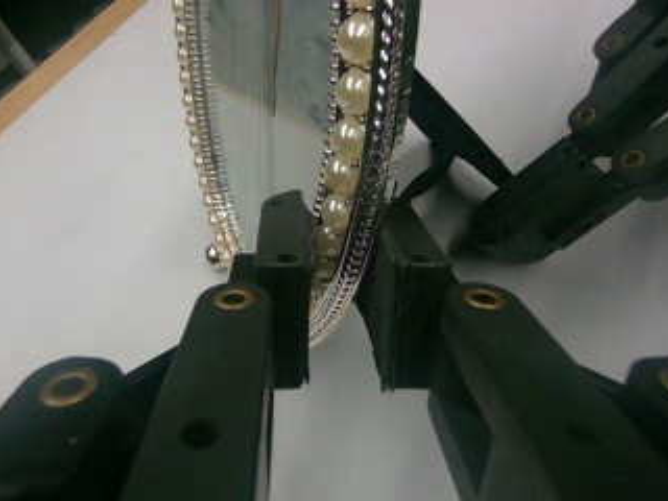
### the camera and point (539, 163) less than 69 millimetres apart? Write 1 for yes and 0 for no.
0

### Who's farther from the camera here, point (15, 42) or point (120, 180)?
Point (15, 42)

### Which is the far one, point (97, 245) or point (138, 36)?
Point (138, 36)

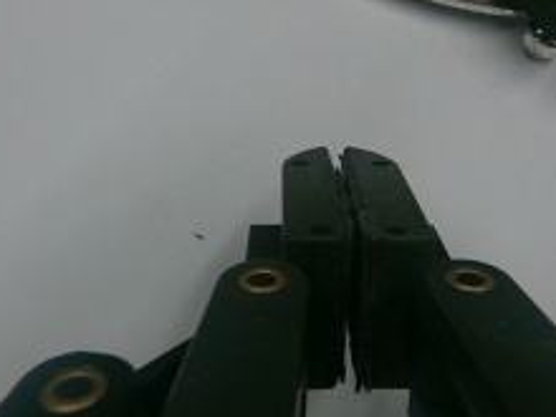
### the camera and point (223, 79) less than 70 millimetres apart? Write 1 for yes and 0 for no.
0

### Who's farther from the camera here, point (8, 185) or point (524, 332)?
Point (8, 185)

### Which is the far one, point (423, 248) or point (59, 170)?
Point (59, 170)

